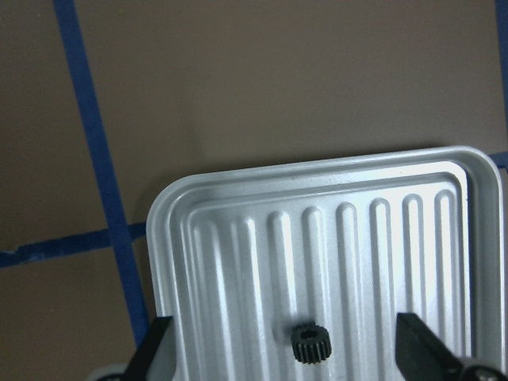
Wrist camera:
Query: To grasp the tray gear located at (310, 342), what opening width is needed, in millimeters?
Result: 21
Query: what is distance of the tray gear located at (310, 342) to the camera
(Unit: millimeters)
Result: 197
